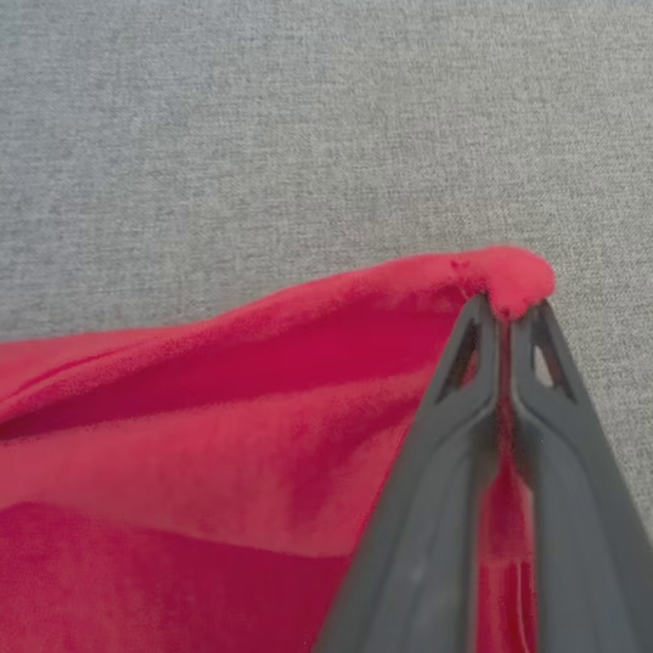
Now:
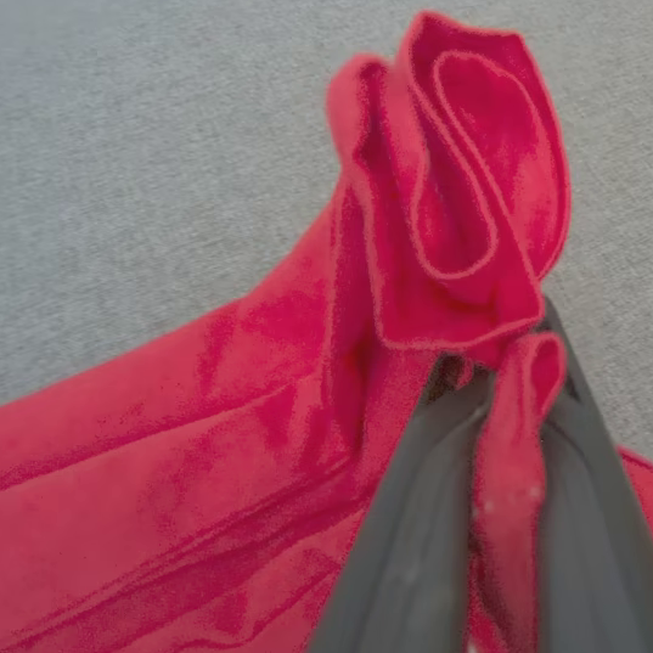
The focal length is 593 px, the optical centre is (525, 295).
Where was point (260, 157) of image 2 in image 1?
[578, 144]
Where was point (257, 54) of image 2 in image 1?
[585, 10]
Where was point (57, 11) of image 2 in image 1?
out of view
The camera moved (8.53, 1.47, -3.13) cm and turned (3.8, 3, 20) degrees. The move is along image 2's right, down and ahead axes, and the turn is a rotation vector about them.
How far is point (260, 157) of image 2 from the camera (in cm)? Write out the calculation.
In image 1: (578, 144)
Lens distortion: small
With the camera's turn undone = (578, 144) rotated by (-3.8, -3, -20) degrees = (500, 181)
Parallax in x = 500 − 260 = 240 px
Pixels from centre = 500 − 525 = -25 px
Depth = (focal length × move right − pixels from centre × move ahead) / parallax = (593 × 8.53 − (-25) × (-3.13)) / 240 = (5058.29 − 78.25) / 240 = 4980.04 / 240 = 20.8 cm
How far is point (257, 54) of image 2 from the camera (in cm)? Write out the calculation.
In image 1: (585, 10)
Lens distortion: small
With the camera's turn undone = (585, 10) rotated by (-3.8, -3, -20) degrees = (462, 58)
Parallax in x = 462 − 257 = 205 px
Pixels from centre = 462 − 525 = -63 px
Depth = (focal length × move right − pixels from centre × move ahead) / parallax = (593 × 8.53 − (-63) × (-3.13)) / 205 = (5058.29 − 197.19) / 205 = 4861.1 / 205 = 23.7 cm
